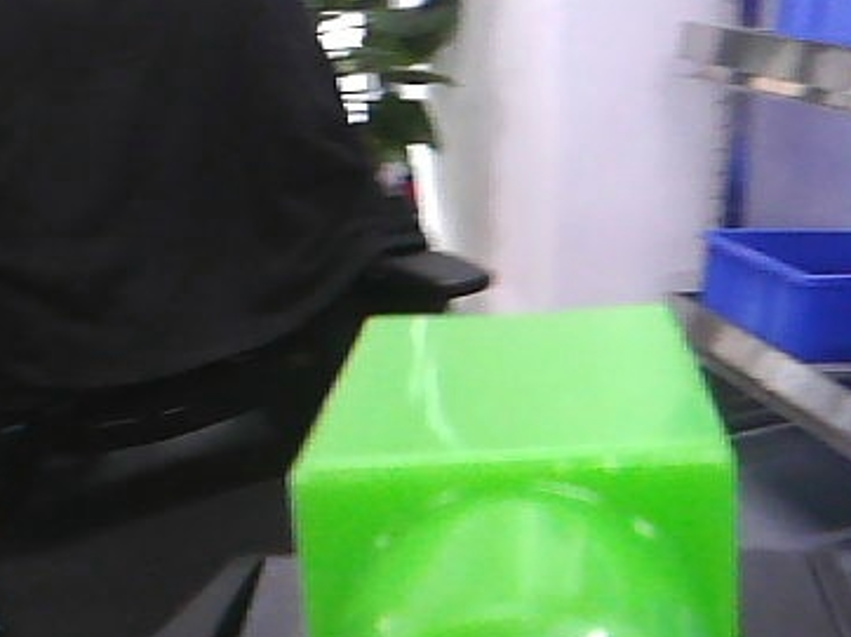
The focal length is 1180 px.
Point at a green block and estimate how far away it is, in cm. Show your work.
Pixel: (506, 457)
Opposite edges: (305, 611), (740, 608)
Size in the image = sqrt((740 - 305)**2 + (611 - 608)**2) = 435 px
Real size ~ 3.2 cm
Depth = focal length * real size / size in the image = 1180 * 3.2 / 435 = 8.7 cm
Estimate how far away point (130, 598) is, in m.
1.188
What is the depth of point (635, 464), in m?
0.087
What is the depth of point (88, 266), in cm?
134.3
